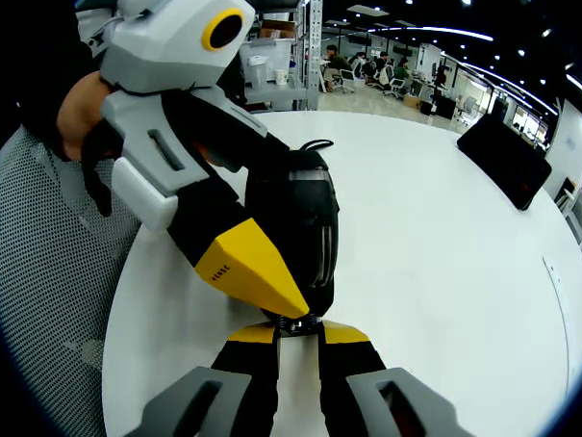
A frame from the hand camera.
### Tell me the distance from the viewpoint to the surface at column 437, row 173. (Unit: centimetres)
25.3

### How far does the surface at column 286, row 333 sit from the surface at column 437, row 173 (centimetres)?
30.5

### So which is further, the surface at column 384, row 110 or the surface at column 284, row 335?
surface at column 384, row 110

